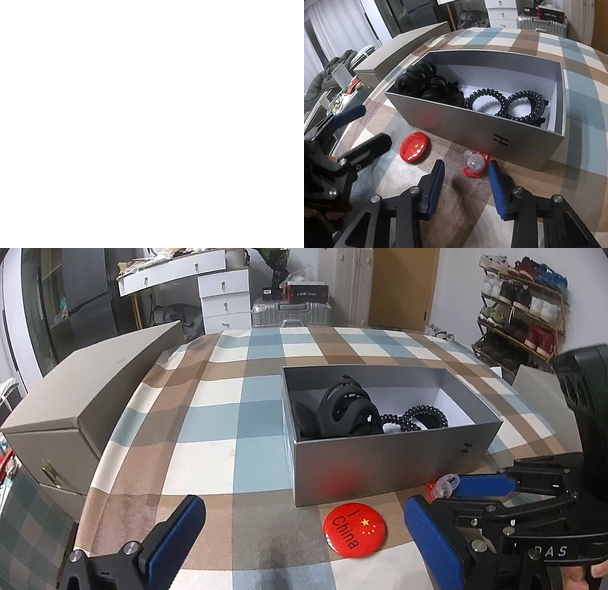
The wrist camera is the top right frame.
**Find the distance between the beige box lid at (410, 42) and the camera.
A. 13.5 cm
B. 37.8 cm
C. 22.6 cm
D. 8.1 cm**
B.

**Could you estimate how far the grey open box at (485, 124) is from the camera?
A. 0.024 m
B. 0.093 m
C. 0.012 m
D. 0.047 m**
B.

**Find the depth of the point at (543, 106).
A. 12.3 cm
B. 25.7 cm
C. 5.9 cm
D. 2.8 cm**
A.

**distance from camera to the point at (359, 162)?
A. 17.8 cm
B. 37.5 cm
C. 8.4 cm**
C.

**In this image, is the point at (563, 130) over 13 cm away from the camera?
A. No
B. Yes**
A.

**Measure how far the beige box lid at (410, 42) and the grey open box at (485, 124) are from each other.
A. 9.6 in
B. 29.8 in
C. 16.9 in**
C.

